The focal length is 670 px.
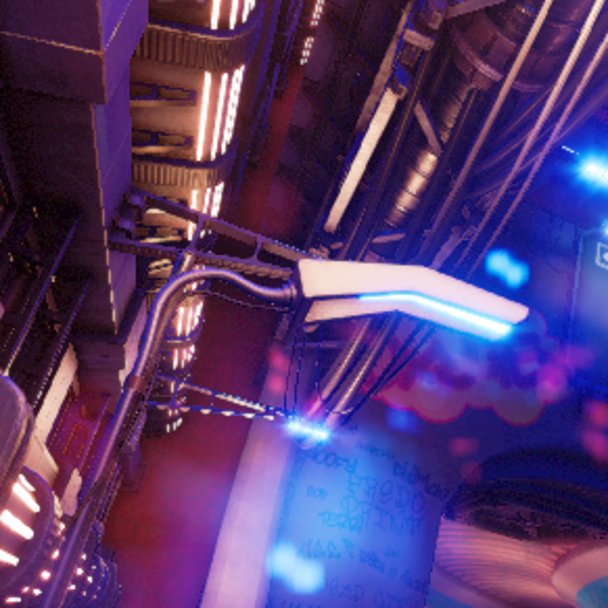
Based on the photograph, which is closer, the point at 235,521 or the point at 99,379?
the point at 99,379

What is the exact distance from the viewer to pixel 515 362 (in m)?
19.2

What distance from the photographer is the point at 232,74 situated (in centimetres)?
691

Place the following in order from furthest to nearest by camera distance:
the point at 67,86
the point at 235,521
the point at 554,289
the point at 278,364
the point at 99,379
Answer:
the point at 554,289 > the point at 278,364 > the point at 235,521 > the point at 99,379 > the point at 67,86

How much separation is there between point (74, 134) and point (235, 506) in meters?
10.4

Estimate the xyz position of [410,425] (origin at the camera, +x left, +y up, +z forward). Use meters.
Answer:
(-2.93, -3.33, 17.69)

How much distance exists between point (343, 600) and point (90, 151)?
1322 centimetres

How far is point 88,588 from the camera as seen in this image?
873 cm

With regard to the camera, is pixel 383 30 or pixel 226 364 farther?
pixel 226 364

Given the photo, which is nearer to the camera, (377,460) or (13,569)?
(13,569)

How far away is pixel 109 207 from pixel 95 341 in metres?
2.56

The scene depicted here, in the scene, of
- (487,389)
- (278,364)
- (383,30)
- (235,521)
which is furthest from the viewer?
(487,389)

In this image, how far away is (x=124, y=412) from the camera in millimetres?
3177

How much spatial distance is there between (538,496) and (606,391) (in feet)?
22.7

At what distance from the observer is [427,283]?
367cm

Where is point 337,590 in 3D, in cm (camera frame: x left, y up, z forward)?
(-82, -695, 1548)

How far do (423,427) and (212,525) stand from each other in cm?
616

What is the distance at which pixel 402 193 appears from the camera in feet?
35.3

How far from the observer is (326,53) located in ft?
47.3

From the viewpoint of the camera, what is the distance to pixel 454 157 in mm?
8939

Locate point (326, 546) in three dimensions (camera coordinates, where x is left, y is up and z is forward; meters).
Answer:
(-0.59, -5.98, 15.89)

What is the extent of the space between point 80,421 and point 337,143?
27.8ft

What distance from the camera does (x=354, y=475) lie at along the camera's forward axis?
1680cm
